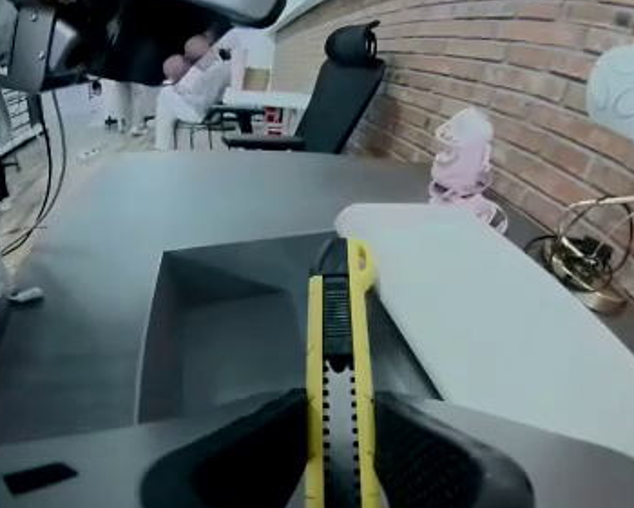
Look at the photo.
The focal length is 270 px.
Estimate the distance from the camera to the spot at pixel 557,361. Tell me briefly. About 10.6 cm.
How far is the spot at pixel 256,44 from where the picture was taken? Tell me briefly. Looks like 338.1 cm.
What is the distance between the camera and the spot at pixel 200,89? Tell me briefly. About 214.8 cm from the camera.
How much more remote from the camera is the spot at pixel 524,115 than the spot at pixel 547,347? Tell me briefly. Roughly 34.8 cm.
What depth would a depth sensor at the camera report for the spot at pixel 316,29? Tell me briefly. About 174.2 cm.
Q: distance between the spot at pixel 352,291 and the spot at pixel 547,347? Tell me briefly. roughly 11.4 cm
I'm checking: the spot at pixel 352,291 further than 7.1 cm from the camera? yes
